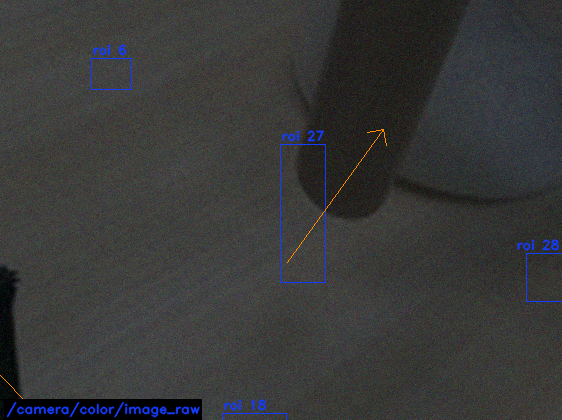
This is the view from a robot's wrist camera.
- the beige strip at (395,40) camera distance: 121 mm
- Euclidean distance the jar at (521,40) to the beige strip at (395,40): 45 mm
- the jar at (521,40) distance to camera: 155 mm
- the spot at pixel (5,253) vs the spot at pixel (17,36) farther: the spot at pixel (17,36)
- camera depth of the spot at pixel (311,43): 191 mm
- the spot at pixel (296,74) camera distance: 202 mm
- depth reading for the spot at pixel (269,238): 174 mm
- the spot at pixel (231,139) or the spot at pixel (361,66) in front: the spot at pixel (361,66)
